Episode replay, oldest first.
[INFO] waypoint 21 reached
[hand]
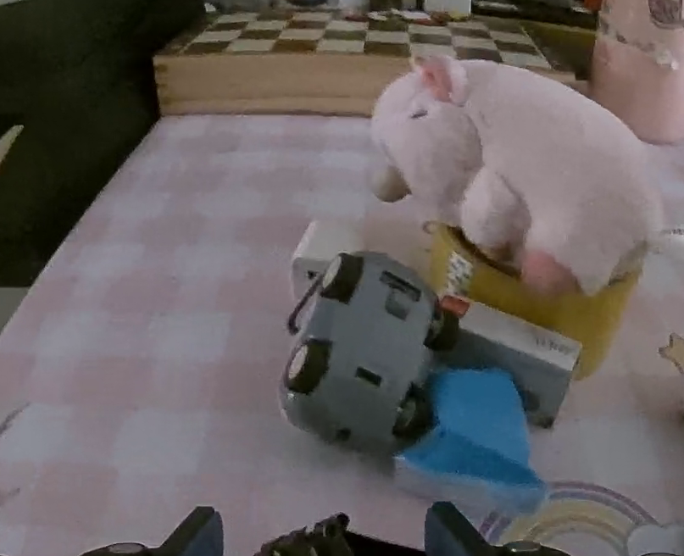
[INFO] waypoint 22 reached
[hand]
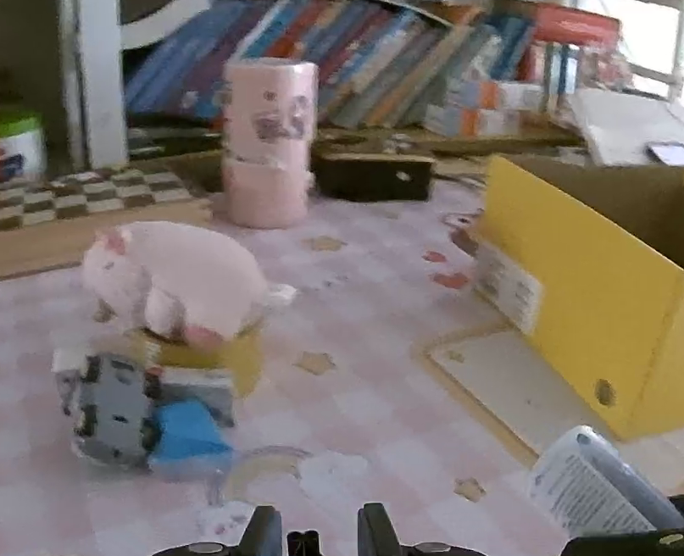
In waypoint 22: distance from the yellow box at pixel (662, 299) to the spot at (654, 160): 21.8 inches
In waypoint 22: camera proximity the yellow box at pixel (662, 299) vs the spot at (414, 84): The yellow box at pixel (662, 299)
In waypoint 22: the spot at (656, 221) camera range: 22.2 inches
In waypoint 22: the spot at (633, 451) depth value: 13.7 inches
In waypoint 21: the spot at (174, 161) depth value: 14.7 inches
